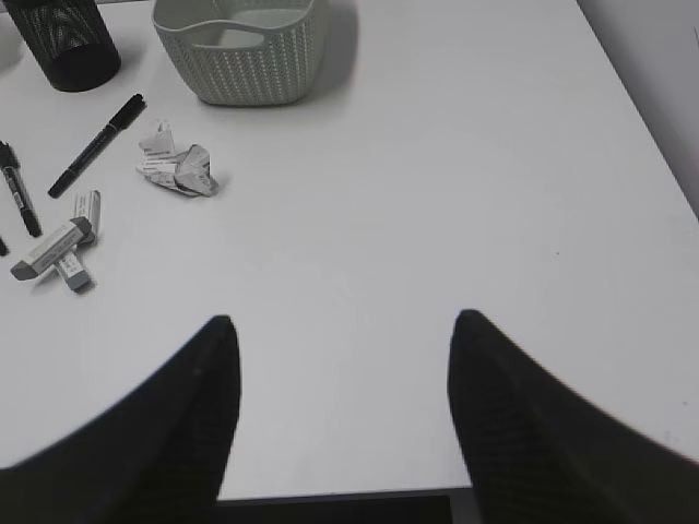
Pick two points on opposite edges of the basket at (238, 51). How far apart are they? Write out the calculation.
Real size ≈ 14.2 cm
Edges: (167, 52), (322, 52)
Size in pixels = 322 - 167 = 155 px
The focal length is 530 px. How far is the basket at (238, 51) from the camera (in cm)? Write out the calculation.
Distance = focal length × real size / size in pixels = 530 × 14.2 / 155 = 48.6 cm
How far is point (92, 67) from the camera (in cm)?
56.0
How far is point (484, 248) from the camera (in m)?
0.413
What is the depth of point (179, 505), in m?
0.082
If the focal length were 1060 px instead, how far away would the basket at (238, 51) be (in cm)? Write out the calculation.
Distance = focal length × real size / size in pixels = 1060 × 14.2 / 155 = 97.1 cm
